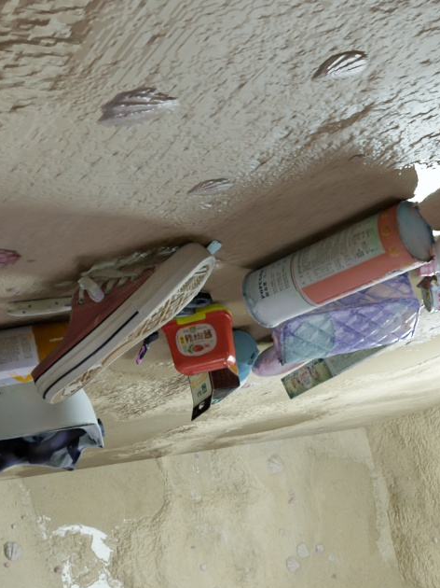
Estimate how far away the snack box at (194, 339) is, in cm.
114.4
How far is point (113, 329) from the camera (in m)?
0.845
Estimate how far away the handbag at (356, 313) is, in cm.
115.2
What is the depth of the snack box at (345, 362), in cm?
145.8
